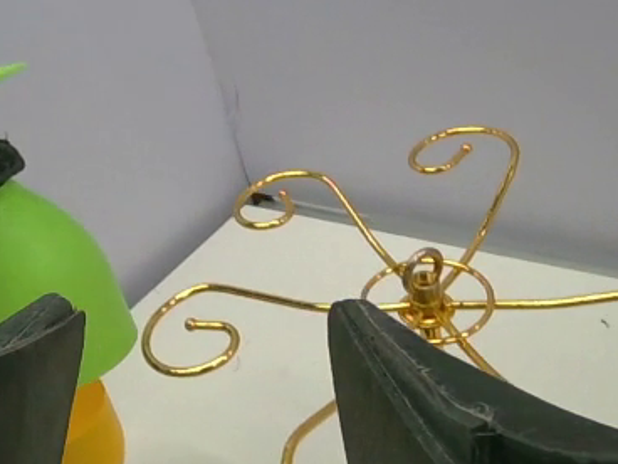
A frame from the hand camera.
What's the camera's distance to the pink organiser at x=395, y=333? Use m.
I don't see the pink organiser anywhere in the frame.
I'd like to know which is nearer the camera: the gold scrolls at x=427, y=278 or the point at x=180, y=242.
the gold scrolls at x=427, y=278
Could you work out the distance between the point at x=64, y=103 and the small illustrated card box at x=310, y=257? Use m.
I can't answer that: there isn't a small illustrated card box in the photo.
